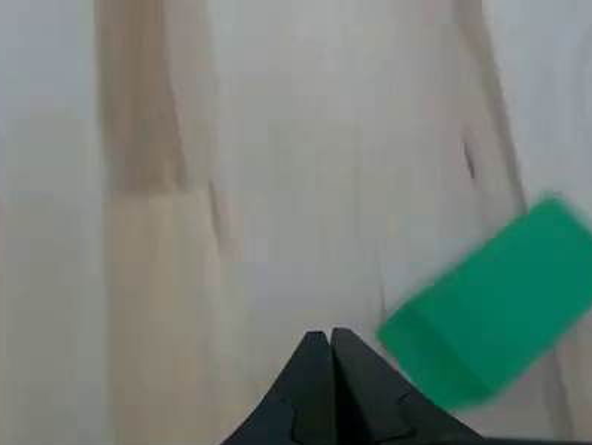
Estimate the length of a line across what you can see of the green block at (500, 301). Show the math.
Physical size ~ 3.2 cm
Opposite edges: (463, 259), (545, 353)
Apparent size = sqrt((545 - 463)**2 + (353 - 259)**2) = 125 px
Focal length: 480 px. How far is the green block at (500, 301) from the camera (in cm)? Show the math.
Distance = focal length * physical size / apparent size = 480 * 3.2 / 125 = 12.3 cm
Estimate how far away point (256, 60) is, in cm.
16.2
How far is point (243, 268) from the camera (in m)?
0.148
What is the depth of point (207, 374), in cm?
14.3
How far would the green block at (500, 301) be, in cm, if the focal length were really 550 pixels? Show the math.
Distance = focal length * physical size / apparent size = 550 * 3.2 / 125 = 14.1 cm
